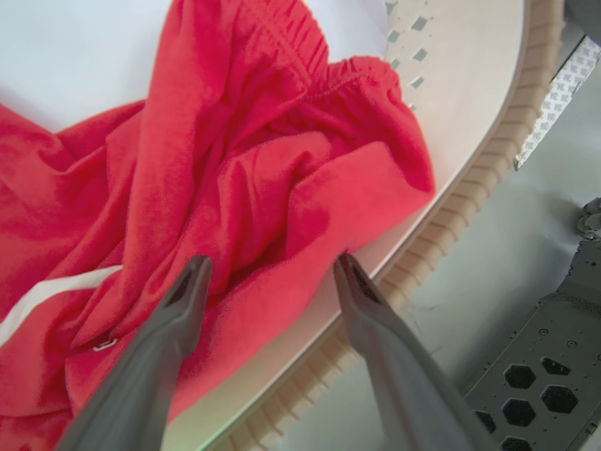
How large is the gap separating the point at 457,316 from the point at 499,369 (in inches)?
2.74

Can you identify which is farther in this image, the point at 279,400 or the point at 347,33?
the point at 347,33

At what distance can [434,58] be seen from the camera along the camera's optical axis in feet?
0.479

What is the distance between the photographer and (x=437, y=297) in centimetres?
34.8

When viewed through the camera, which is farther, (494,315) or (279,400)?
(494,315)

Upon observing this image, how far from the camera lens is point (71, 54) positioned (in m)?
0.115

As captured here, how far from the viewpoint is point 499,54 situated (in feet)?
0.406

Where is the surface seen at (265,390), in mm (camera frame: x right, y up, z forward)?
(-12, -59, 106)

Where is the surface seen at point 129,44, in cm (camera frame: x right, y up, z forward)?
(-7.2, 7.8, 12.4)

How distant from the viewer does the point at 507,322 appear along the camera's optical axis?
419 millimetres

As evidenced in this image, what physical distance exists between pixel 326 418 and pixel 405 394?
0.963 feet

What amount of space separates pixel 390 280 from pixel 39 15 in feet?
0.545

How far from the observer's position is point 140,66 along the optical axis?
0.420 ft

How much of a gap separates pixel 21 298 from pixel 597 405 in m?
0.443

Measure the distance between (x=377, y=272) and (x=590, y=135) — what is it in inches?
18.76

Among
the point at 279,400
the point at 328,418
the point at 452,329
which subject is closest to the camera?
the point at 279,400

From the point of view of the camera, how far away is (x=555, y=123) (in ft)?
1.248

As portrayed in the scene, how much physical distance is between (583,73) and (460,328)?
0.333 metres

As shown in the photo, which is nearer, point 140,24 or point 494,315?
point 140,24

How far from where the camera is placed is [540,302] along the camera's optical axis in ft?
1.245

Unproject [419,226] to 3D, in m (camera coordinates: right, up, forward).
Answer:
(0.044, -0.001, 0.118)

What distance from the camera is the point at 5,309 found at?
0.112 m

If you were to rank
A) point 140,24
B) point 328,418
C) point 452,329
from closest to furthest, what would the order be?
point 140,24
point 328,418
point 452,329
